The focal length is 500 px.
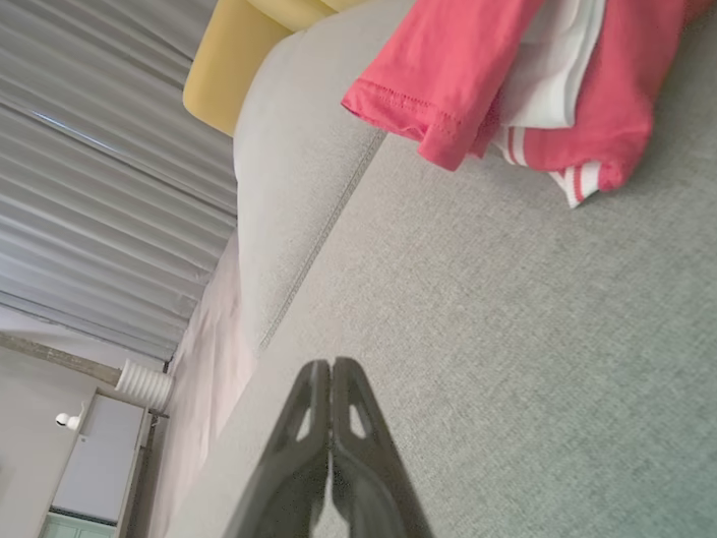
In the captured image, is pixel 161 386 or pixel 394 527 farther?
pixel 161 386

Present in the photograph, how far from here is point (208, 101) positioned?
2737mm

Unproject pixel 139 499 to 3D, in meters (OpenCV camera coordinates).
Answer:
(-1.341, 1.409, 2.836)

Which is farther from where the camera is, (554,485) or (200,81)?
(200,81)

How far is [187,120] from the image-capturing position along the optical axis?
3539 millimetres

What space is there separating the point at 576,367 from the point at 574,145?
0.077 m

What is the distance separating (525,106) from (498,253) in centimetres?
5.6

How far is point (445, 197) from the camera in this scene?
0.893ft

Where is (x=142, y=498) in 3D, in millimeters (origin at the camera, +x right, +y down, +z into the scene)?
(-1299, 1378, 2788)

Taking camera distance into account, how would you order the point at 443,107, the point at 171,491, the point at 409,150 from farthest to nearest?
the point at 171,491 → the point at 409,150 → the point at 443,107

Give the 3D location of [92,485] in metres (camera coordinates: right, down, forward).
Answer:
(-1.352, 1.091, 2.334)

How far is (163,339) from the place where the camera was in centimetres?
413.5

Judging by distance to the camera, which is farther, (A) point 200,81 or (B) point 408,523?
(A) point 200,81

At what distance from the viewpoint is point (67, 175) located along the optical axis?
137.89 inches

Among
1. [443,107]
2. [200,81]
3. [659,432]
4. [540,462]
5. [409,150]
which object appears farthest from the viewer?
[200,81]

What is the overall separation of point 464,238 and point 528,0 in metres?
0.096

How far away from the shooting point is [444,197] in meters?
0.274

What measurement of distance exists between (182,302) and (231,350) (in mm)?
1936

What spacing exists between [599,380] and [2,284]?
14.776 ft

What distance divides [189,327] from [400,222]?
3.920 meters

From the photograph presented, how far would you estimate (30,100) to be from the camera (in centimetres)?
328.4

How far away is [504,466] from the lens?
0.548ft

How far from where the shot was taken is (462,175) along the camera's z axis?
0.271 metres
